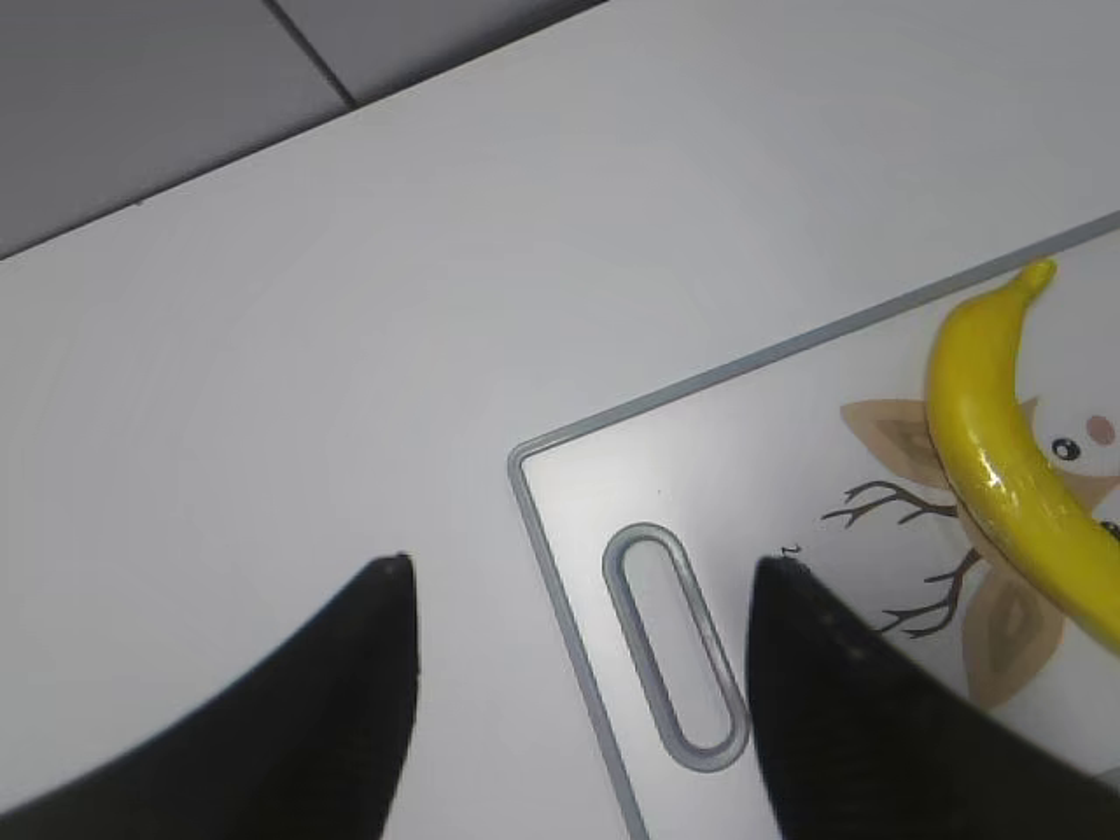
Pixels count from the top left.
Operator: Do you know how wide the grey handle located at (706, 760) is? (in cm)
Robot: About 3.9 cm
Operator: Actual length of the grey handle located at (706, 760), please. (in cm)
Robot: About 11.0 cm
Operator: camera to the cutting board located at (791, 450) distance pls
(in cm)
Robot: About 39.5 cm
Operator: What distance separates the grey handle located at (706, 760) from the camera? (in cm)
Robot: About 37.7 cm
